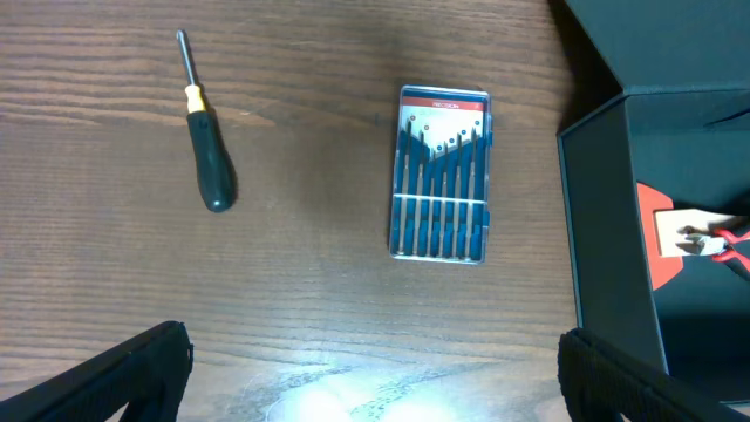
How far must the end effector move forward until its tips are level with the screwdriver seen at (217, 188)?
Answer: Roughly 7.1 inches.
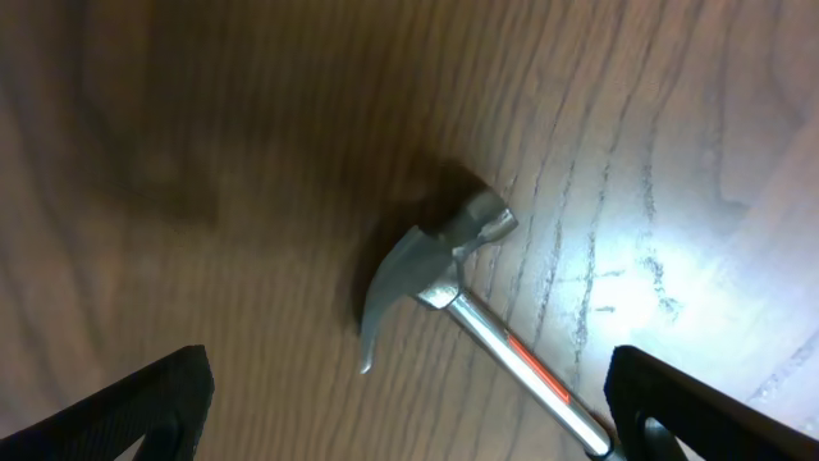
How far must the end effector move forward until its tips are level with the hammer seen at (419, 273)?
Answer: Roughly 1.2 inches.
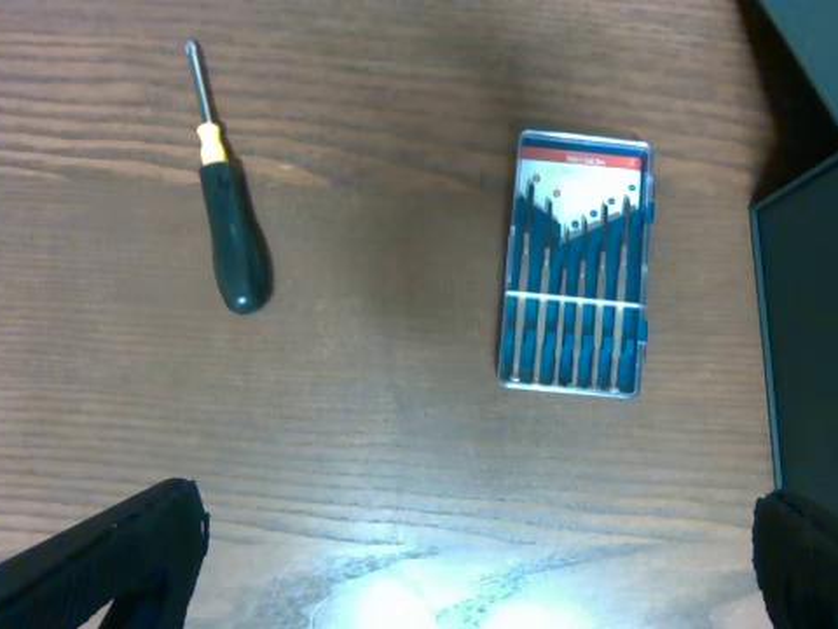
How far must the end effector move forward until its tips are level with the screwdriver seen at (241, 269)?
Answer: Roughly 7.1 inches.
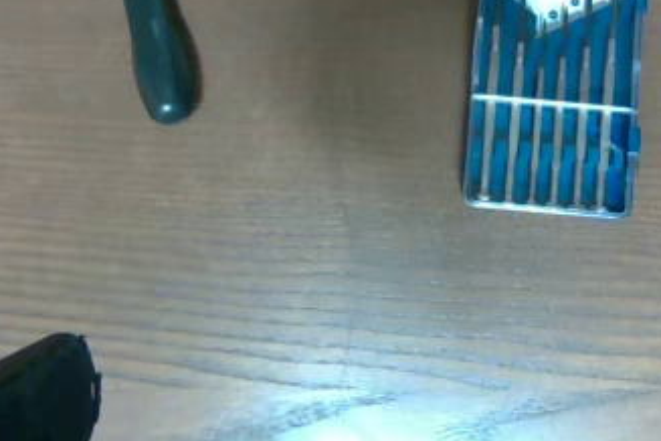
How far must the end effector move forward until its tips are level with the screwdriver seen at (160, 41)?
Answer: Roughly 7.6 inches.
